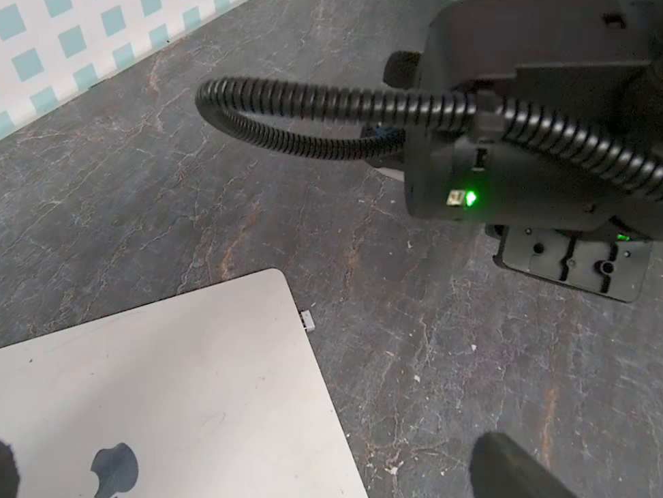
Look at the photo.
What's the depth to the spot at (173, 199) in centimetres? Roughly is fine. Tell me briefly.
Looking through the camera, the spot at (173, 199) is about 43 centimeters away.
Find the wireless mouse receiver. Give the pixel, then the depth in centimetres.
(306, 318), 38 centimeters
